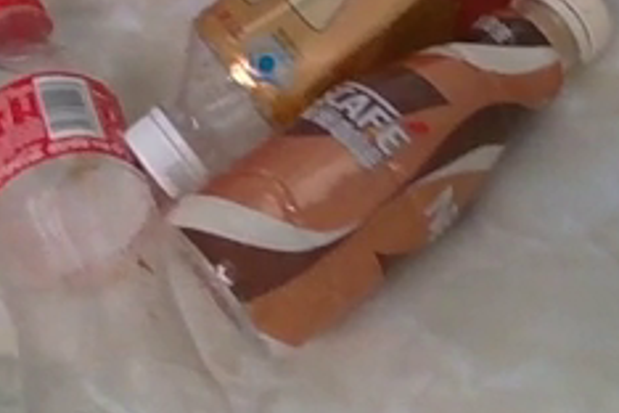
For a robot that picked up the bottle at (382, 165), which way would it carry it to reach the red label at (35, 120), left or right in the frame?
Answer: left
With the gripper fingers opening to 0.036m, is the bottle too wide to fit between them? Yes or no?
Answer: yes
